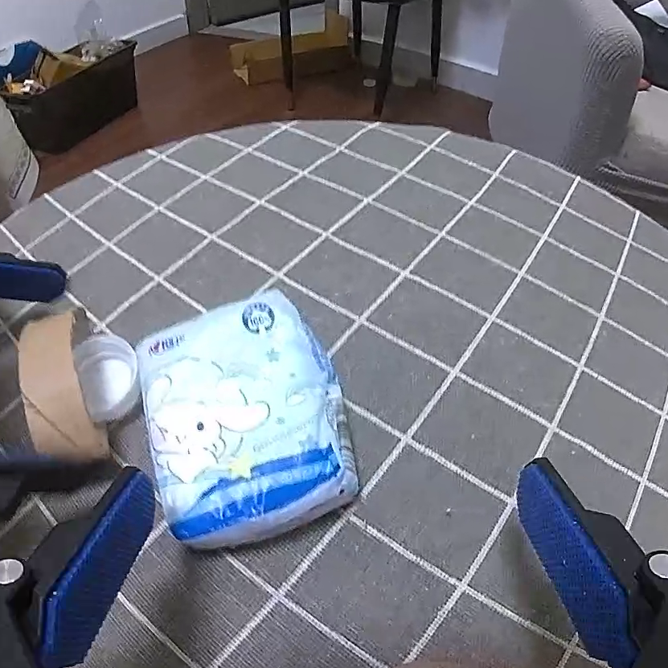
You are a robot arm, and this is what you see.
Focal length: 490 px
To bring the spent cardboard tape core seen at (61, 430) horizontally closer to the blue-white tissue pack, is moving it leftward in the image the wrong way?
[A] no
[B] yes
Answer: [B]
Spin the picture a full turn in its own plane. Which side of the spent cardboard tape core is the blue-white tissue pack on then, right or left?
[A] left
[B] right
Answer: [B]
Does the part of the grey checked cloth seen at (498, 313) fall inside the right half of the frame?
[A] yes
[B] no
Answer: [A]
